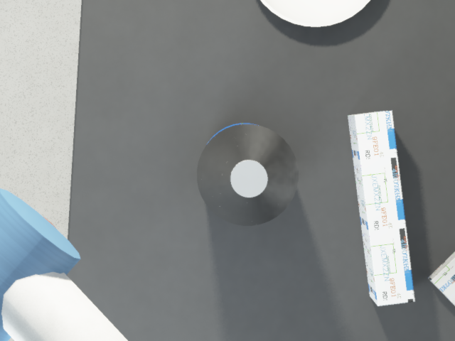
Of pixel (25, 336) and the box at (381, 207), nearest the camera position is pixel (25, 336).
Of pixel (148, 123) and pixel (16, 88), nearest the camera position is pixel (148, 123).
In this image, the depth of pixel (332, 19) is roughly 1.5 meters.
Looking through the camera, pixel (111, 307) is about 1.5 meters away.
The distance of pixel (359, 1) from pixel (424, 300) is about 0.3 meters.
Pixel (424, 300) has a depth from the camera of 1.5 meters.
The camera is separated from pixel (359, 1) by 1.5 meters.
